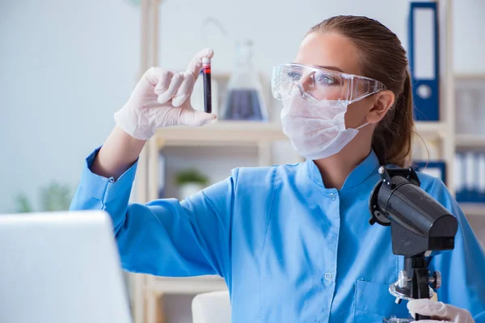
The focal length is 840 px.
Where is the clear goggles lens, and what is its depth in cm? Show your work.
Pixel: (321, 83)
Endpoints: (272, 78), (385, 89)
Span in the image = √((385 - 272)² + (89 - 78)²) = 114 px
Physical span ≈ 17.3 cm
Depth = focal length × physical span / span in the image = 840 × 17.3 / 114 = 127.5 cm
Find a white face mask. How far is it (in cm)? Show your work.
Pixel: (316, 125)
Endpoints: (283, 106), (347, 143)
Span in the image = √((347 - 283)² + (143 - 106)²) = 74 px
Physical span ≈ 11.5 cm
Depth = focal length × physical span / span in the image = 840 × 11.5 / 74 = 130.5 cm
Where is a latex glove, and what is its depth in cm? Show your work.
Pixel: (163, 101)
Endpoints: (122, 128), (212, 55)
Span in the image = √((212 - 122)² + (128 - 55)²) = 116 px
Physical span ≈ 16.9 cm
Depth = focal length × physical span / span in the image = 840 × 16.9 / 116 = 122.4 cm
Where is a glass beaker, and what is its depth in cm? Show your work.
Pixel: (244, 88)
Endpoints: (244, 39), (244, 119)
Span in the image = 119 - 39 = 80 px
Physical span ≈ 20.3 cm
Depth = focal length × physical span / span in the image = 840 × 20.3 / 80 = 213.2 cm
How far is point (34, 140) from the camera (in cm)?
252.3
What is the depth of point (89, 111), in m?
2.514
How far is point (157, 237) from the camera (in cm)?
123.7
